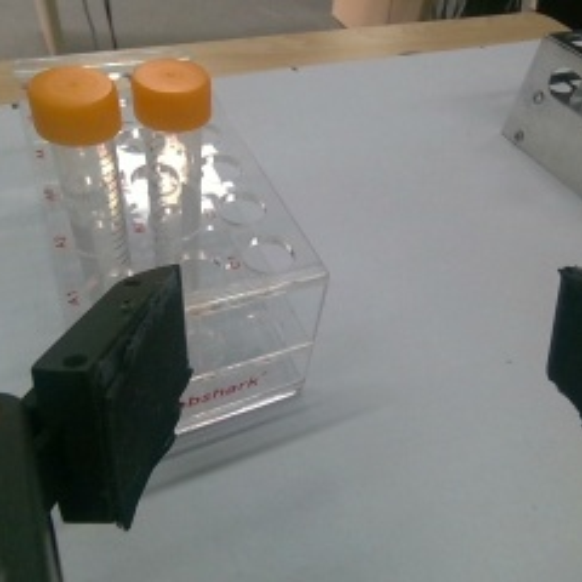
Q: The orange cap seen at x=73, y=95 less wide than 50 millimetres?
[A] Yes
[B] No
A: A
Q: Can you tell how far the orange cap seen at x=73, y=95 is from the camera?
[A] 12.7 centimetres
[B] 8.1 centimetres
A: A
